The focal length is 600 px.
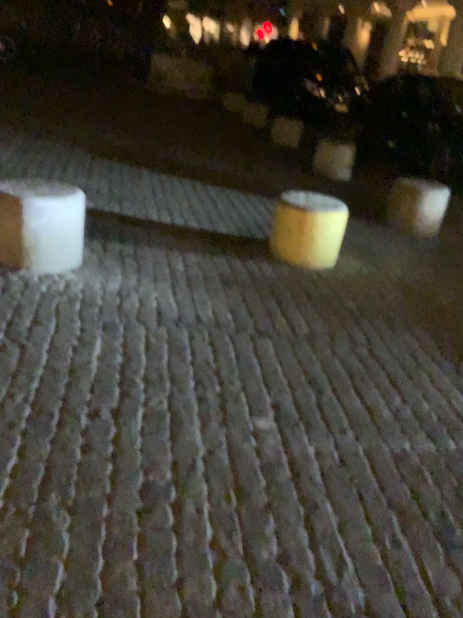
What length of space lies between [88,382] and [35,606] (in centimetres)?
106

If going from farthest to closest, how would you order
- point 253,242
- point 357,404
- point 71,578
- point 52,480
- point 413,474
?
point 253,242
point 357,404
point 413,474
point 52,480
point 71,578

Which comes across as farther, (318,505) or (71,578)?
(318,505)

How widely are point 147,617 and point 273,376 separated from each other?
4.52 feet

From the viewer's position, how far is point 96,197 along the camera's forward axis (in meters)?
4.85

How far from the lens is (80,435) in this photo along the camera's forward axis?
2.12 meters

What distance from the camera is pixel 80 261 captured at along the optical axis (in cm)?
359

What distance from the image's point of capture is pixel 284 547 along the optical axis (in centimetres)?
180

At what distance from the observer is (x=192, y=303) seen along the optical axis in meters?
3.40

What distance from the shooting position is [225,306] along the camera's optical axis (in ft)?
11.3

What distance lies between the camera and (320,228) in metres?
4.09

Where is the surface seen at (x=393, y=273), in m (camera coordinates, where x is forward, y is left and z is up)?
(4.49, -1.21, 0.27)

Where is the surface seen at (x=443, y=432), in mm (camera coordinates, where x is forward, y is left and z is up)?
(2532, -882, -512)

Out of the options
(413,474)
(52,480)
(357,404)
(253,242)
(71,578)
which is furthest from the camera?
(253,242)

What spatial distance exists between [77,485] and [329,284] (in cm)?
253

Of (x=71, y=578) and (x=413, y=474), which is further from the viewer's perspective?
(x=413, y=474)

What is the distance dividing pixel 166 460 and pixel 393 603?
0.82m

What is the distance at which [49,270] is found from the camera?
338cm

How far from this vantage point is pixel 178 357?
2.79 m

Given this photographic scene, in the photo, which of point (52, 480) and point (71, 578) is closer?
point (71, 578)

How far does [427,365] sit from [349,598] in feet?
5.59

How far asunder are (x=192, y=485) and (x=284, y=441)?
0.47 meters

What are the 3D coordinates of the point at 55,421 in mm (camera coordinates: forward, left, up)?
(2172, 635, -404)
